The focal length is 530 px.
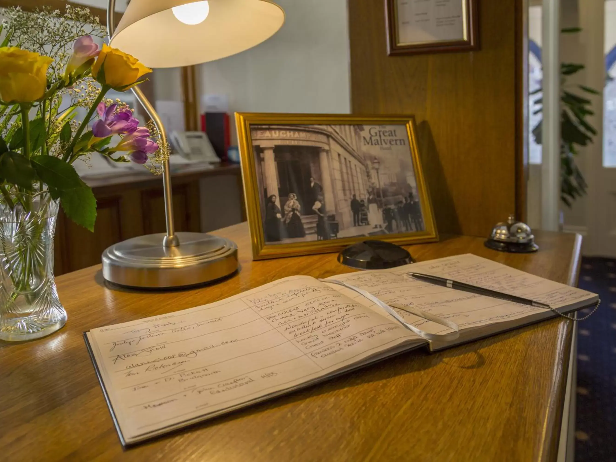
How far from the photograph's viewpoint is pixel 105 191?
210 centimetres

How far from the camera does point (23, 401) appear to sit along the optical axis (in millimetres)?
484

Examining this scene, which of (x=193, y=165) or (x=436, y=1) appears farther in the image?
(x=193, y=165)

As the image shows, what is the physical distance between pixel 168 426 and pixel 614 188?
146 inches

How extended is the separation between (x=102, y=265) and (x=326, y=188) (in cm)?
43

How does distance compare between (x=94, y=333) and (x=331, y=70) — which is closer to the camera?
(x=94, y=333)

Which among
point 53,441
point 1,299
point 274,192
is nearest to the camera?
point 53,441

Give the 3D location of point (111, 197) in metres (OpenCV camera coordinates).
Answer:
(-0.82, -0.14, 2.18)

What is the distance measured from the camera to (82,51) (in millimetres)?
590

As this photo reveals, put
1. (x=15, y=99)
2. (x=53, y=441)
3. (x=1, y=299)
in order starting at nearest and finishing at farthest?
1. (x=53, y=441)
2. (x=15, y=99)
3. (x=1, y=299)

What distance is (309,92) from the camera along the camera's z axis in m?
2.92

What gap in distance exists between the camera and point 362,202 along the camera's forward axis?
106 centimetres

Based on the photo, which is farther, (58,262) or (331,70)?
(331,70)

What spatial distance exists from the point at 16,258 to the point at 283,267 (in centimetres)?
42

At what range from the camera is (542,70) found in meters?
2.18

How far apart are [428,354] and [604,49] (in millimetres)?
3441

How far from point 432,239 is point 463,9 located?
1.55 ft

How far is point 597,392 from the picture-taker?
73.9 inches

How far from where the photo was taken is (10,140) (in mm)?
612

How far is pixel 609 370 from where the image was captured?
2.02 meters

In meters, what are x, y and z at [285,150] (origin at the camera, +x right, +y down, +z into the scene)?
(-0.04, -0.15, 1.01)

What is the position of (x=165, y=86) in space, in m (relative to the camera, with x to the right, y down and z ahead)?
(-0.80, -0.80, 2.93)

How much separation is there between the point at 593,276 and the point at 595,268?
0.58 ft
